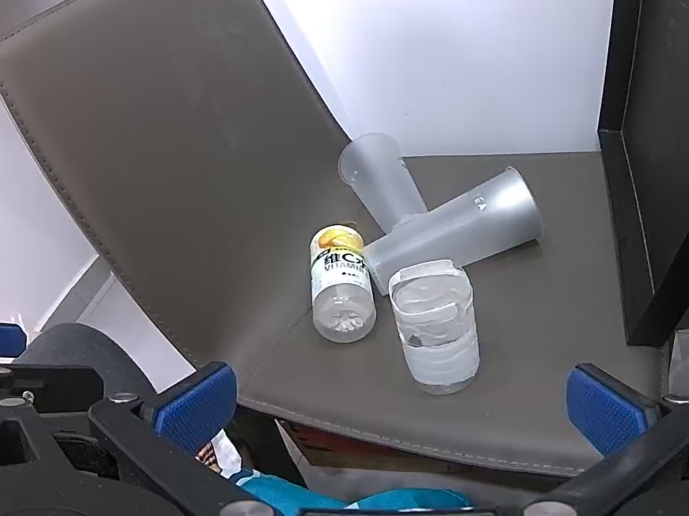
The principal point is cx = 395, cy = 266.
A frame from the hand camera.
Operator: how far is the small labelled bottle from the camera along each axis (x right, y up, z forward)? give three numbers in m.
Robot: (-0.055, -0.062, 0.484)
